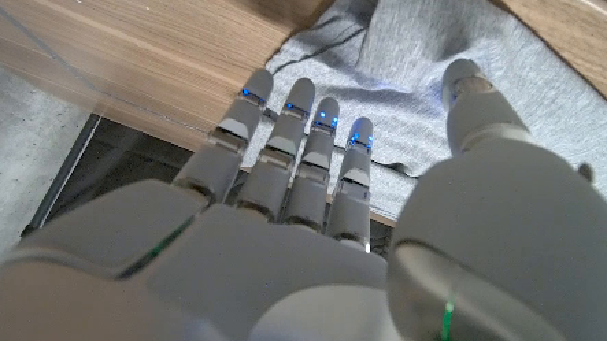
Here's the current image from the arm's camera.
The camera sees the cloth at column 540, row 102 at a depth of 15.1 cm.
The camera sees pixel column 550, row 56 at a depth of 13.2 cm.
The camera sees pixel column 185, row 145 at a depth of 74.6 cm.
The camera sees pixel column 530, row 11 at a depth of 12.1 cm.
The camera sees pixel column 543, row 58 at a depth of 13.3 cm.
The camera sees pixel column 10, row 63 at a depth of 56.8 cm.
